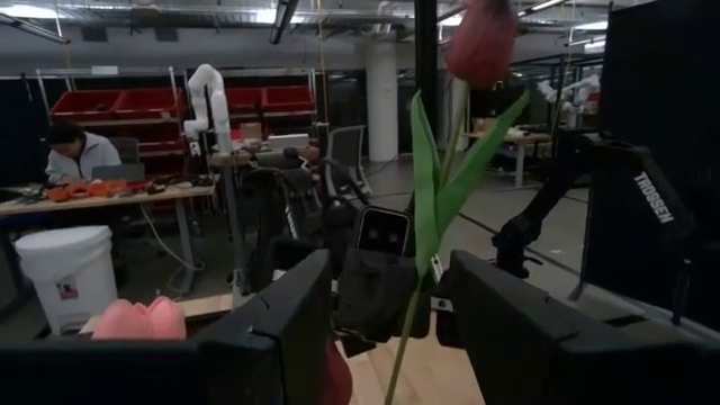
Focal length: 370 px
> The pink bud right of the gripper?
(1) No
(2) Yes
2
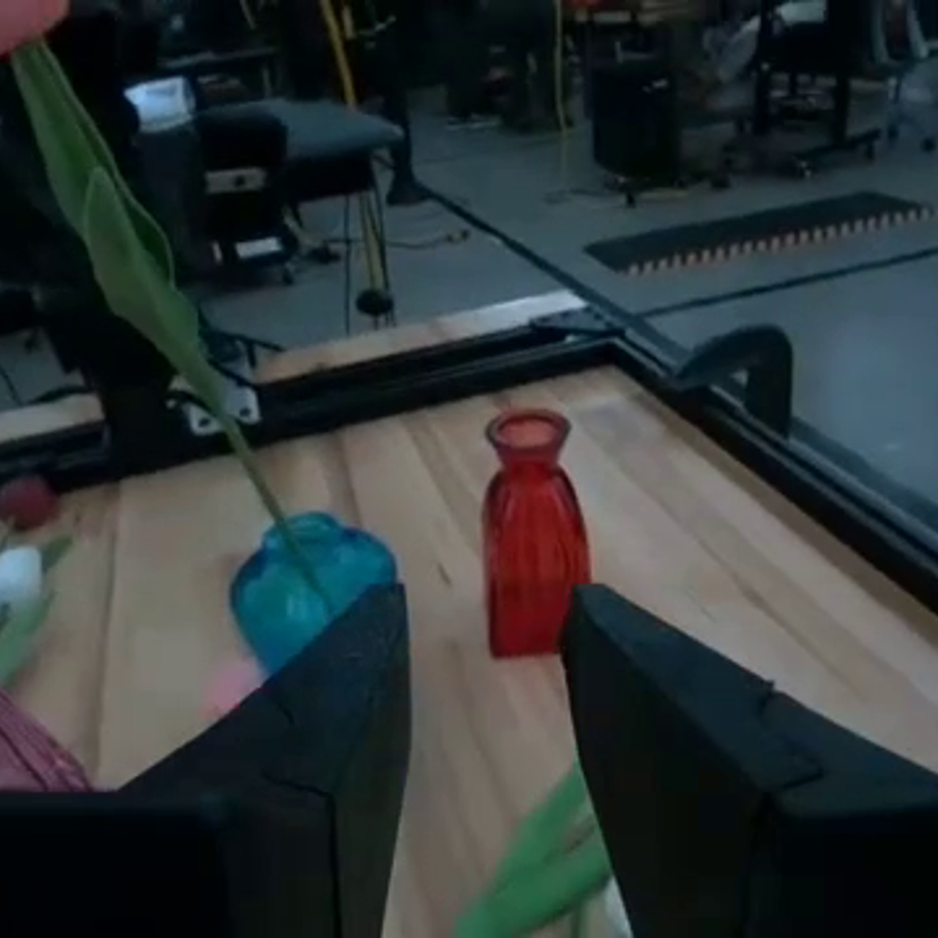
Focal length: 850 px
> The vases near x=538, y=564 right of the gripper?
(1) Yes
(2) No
1
